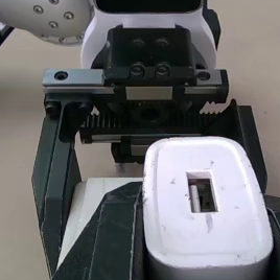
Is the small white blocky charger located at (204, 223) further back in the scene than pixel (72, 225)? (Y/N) N
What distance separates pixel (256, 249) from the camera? 2.7 inches
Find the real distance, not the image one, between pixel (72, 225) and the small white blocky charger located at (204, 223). 2.6 inches
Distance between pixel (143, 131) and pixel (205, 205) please 3.9 inches
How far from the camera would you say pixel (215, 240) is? 2.8 inches
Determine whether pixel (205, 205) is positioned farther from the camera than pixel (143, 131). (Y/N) N
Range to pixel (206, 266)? 2.7 inches
